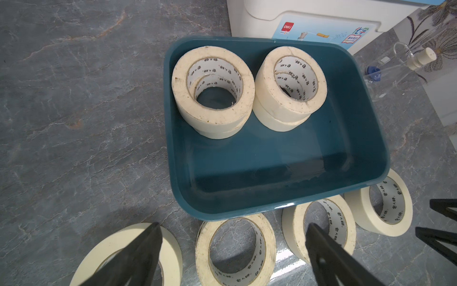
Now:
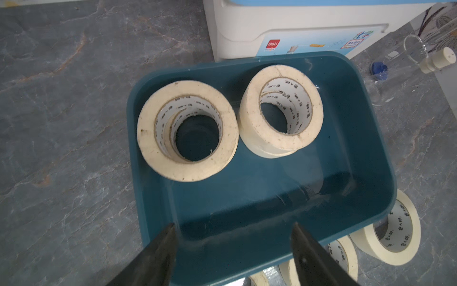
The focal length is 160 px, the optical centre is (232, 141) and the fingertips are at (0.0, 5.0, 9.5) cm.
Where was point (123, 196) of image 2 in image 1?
[145, 147]
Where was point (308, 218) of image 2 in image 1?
[310, 184]
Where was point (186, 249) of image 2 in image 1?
[199, 196]
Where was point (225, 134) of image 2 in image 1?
[245, 92]
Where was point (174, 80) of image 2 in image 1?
[205, 45]
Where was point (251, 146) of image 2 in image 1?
[262, 115]
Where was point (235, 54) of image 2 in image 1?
[255, 34]
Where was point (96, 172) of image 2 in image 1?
[122, 123]
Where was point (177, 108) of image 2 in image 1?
[203, 71]
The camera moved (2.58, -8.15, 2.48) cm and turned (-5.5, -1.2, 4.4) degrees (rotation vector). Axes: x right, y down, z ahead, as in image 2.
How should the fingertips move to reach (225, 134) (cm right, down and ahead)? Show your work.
Match in image 1: (245, 92)
Lens distortion: small
Corrected for the turn = (245, 92) rotated by (5.5, 1.2, -4.4) degrees = (244, 74)
Disparity in y = 74 - 134 = -60 px
Pixels from centre = 74 - 141 = -67 px
Depth = (focal length * move down - pixels from centre * move ahead) / disparity = (160 * (-8.15) - (-67) * 2.48) / (-60) = (-1304 - (-166.16)) / (-60) = -1137.84 / (-60) = 19.0 cm
Right of the camera = (x - centre x) * depth / focal length = (225 - 232) * 19.0 / 160 = -0.8 cm
Down from the camera = (y - centre y) * depth / focal length = (134 - 141) * 19.0 / 160 = -0.8 cm
From the fingertips = (right, down, depth) - fingertips = (-0.8, -0.8, 19.0) - (0.0, 5.0, 9.5) = (-0.8, -5.8, 9.5) cm
Would closing now pinch that exact spot? no
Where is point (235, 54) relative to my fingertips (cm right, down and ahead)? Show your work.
Match in image 1: (255, 34)
Lens distortion: small
Corrected for the turn = (255, 34) rotated by (5.5, 1.2, -4.4) degrees = (251, 8)
Disparity in y = 8 - 54 = -46 px
Pixels from centre = 8 - 141 = -133 px
Depth = (focal length * move down - pixels from centre * move ahead) / disparity = (160 * (-8.15) - (-133) * 2.48) / (-46) = (-1304 - (-329.84)) / (-46) = -974.16 / (-46) = 21.2 cm
Right of the camera ≈ 0.4 cm
Down from the camera ≈ -10.8 cm
From the fingertips = (right, down, depth) - fingertips = (0.4, -10.8, 21.2) - (0.0, 5.0, 9.5) = (0.4, -15.8, 11.7) cm
Would closing now pinch that exact spot? no
